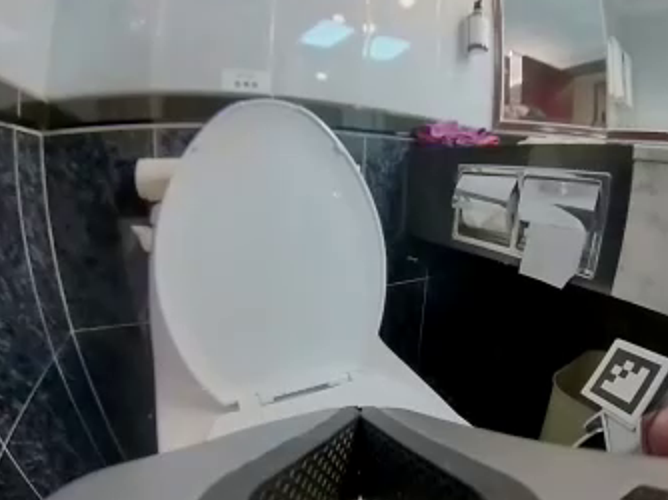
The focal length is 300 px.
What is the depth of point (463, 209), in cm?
62.7
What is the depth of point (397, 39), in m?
0.68
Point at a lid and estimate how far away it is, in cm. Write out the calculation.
Pixel: (271, 279)
Edges: (154, 279), (377, 216)
Apparent span = sqrt((377 - 154)**2 + (279 - 216)**2) = 232 px
Real span ~ 35.2 cm
Distance from the camera = focal length * real span / apparent span = 300 * 35.2 / 232 = 45.5 cm
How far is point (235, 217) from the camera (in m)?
0.41
